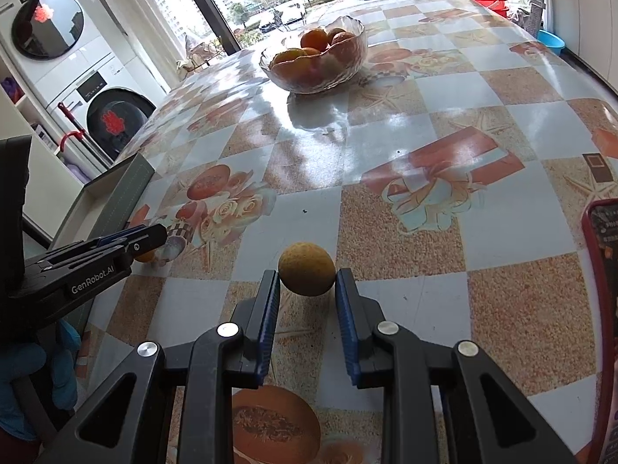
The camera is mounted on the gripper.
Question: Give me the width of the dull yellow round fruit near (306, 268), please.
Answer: Probably around 2.5cm.

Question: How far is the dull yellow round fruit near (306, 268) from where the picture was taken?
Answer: Looks like 11.4cm.

